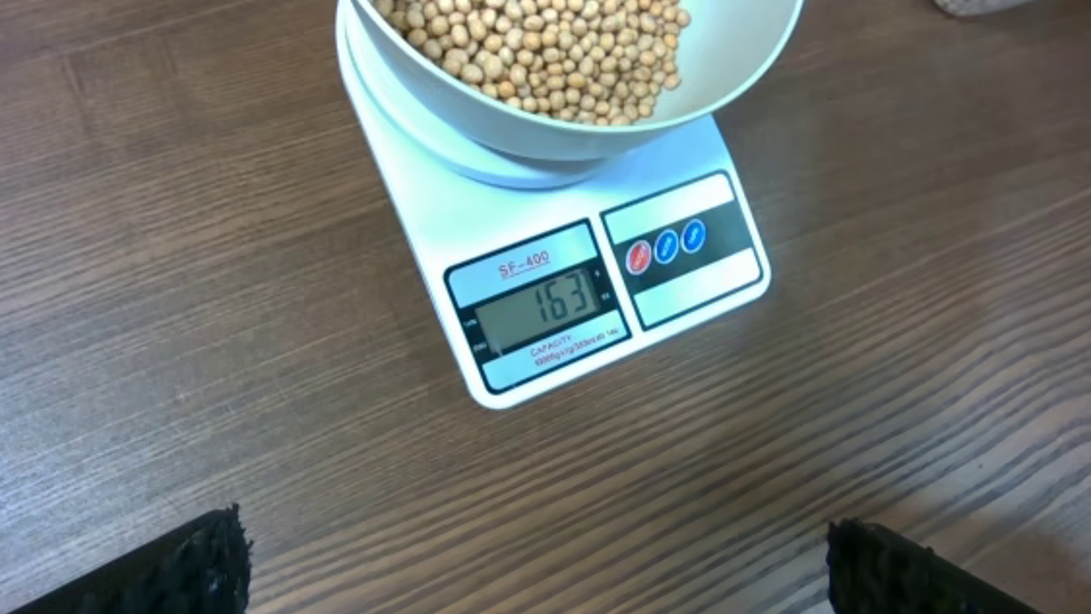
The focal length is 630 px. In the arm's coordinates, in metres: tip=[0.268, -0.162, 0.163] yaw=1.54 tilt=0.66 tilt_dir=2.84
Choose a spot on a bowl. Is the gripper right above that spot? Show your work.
Bowl: at (743, 8)
Where the gripper would land: (465, 480)
Gap right in the image ≈ 0.095 m
Gap up in the image ≈ 0.180 m
Image right, in the arm's axes = (cos(yaw), sin(yaw)) = (cos(1.54), sin(1.54)) = (0.031, 1.000)
Image up, in the arm's axes = (-sin(yaw), cos(yaw)) = (-1.000, 0.031)
Move = gap right × image right + gap up × image up = 0.095 × (0.031, 1.000) + 0.180 × (-1.000, 0.031) = (-0.177, 0.101) m
Target = tip + move = (0.268, -0.162) + (-0.177, 0.101) = (0.091, -0.061) m
Distance to move = √((-0.177)² + 0.101²) = 0.204 m
Lined up (within 0.02 m)? 0.204 ≥ 0.02, so no
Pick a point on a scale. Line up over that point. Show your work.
Scale: at (584, 256)
Where the gripper would land: (465, 480)
Gap right in the image ≈ 0.046 m
Gap up in the image ≈ 0.093 m
Image right, in the arm's axes = (cos(yaw), sin(yaw)) = (cos(1.54), sin(1.54)) = (0.031, 1.000)
Image up, in the arm's axes = (-sin(yaw), cos(yaw)) = (-1.000, 0.031)
Move = gap right × image right + gap up × image up = 0.046 × (0.031, 1.000) + 0.093 × (-1.000, 0.031) = (-0.092, 0.049) m
Target = tip + move = (0.268, -0.162) + (-0.092, 0.049) = (0.176, -0.113) m
Distance to move = √((-0.092)² + 0.049²) = 0.104 m
Lined up to begin with (within 0.02 m)? 0.104 ≥ 0.02, so no
